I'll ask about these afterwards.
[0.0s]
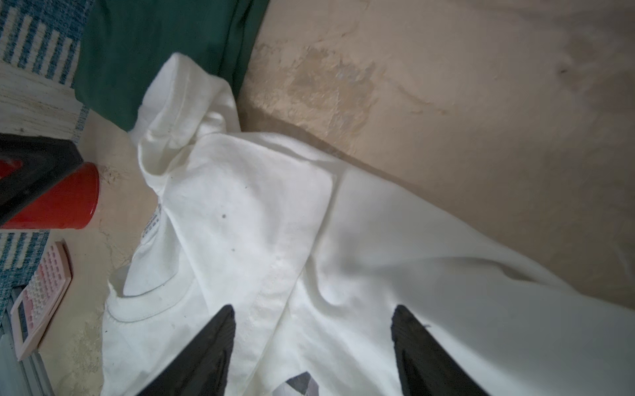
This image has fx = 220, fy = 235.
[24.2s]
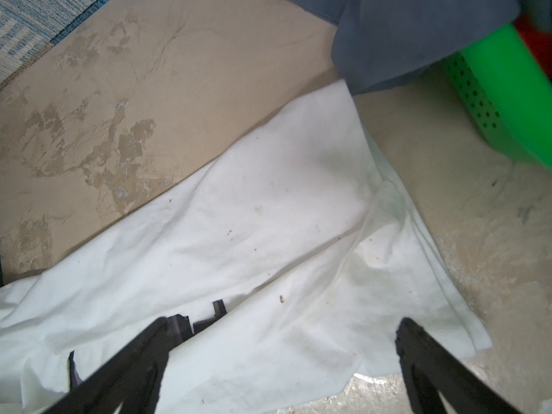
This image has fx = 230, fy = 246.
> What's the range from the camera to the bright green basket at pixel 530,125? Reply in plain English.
Measured from the camera, the bright green basket at pixel 530,125 is 8.2 centimetres away.
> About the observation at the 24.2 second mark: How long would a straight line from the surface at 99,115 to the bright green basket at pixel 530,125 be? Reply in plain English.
distance from the surface at 99,115 to the bright green basket at pixel 530,125 is roughly 40.4 centimetres
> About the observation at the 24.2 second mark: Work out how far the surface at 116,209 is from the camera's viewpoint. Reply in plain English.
The camera is separated from the surface at 116,209 by 29.0 centimetres.
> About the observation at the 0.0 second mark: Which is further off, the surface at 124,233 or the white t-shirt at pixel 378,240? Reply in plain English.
When the surface at 124,233 and the white t-shirt at pixel 378,240 are compared by camera distance, the farther is the surface at 124,233.
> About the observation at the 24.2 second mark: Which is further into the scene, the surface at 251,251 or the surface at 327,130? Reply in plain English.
Measured from the camera, the farther of the surface at 251,251 and the surface at 327,130 is the surface at 251,251.
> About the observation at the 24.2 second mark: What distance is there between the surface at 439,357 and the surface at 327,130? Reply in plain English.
Straight-line distance, the surface at 439,357 to the surface at 327,130: 13.6 centimetres.
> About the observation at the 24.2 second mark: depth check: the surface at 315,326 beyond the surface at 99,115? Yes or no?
No.
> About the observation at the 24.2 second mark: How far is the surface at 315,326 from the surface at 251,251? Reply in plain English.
In the real scene, the surface at 315,326 and the surface at 251,251 are separated by 8.1 centimetres, point to point.
